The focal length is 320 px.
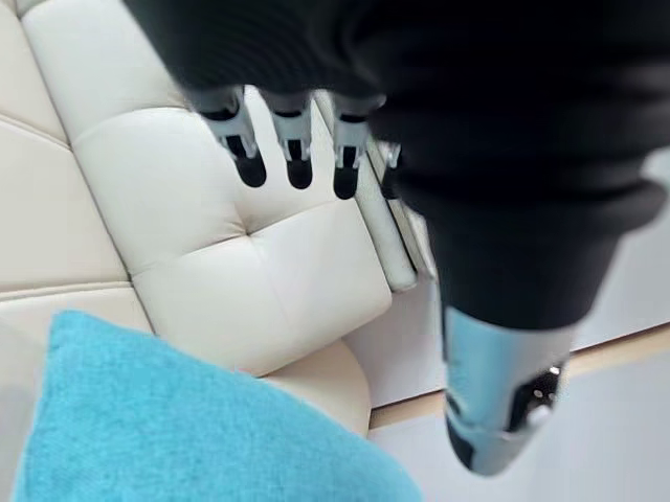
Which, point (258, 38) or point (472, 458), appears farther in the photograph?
point (472, 458)

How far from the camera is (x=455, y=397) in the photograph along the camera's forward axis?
0.071 meters

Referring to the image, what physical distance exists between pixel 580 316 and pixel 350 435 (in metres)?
0.079

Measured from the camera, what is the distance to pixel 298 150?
0.504ft

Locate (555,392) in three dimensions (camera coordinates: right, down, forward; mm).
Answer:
(50, 31, 74)

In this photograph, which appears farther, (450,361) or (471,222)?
(450,361)

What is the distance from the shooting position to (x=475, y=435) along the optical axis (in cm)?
7.6

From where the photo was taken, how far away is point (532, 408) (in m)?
0.069

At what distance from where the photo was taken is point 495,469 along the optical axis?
9.3 cm

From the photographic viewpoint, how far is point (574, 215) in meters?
0.041

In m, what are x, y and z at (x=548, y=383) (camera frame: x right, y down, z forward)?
(0.042, 0.025, 0.065)

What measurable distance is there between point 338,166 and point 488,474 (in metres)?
0.133

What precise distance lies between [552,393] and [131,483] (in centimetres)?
9.4

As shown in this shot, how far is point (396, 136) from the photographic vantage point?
0.047 m

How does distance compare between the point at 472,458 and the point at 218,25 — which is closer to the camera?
the point at 218,25

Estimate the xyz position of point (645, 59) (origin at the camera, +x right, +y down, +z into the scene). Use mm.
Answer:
(33, -22, 33)

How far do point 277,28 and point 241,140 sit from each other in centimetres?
9.6

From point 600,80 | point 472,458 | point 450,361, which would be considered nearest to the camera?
point 600,80

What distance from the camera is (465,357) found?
6.1 cm

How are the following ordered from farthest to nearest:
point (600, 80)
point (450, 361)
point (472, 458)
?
point (472, 458) → point (450, 361) → point (600, 80)

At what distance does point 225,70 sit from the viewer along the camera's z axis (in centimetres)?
5.8

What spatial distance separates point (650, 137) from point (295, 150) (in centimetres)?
13.5

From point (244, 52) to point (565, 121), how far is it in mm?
48
